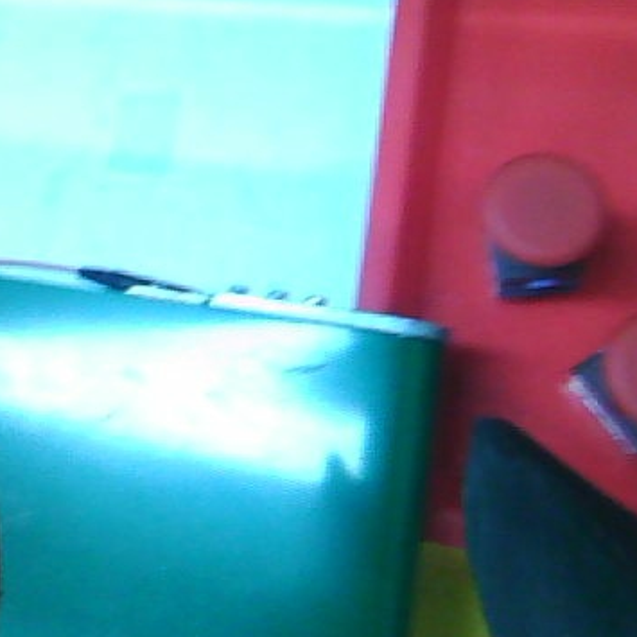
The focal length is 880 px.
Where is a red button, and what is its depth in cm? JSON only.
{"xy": [544, 214], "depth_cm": 28.2}
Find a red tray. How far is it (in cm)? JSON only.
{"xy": [632, 52], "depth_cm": 36.3}
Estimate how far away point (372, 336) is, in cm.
29.3
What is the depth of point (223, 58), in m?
0.408
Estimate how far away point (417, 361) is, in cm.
28.8
